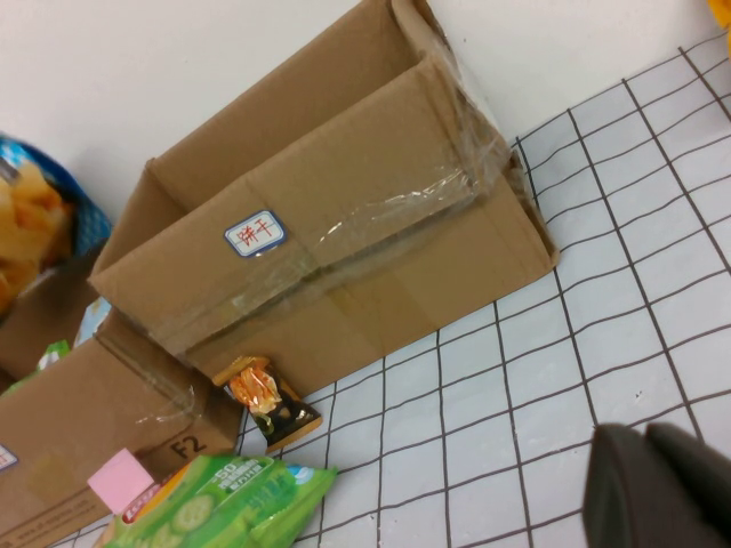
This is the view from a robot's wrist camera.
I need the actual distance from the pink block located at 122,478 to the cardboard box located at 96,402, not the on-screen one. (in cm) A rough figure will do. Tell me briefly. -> Somewhere around 6 centimetres.
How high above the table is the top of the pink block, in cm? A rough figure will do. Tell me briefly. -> It reaches 6 centimetres.
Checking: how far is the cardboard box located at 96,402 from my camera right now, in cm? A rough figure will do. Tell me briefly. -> Around 53 centimetres.
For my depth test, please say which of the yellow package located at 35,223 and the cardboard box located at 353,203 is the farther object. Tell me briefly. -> Farther: the yellow package
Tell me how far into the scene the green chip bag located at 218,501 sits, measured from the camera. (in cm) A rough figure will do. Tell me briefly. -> It's 44 centimetres away.
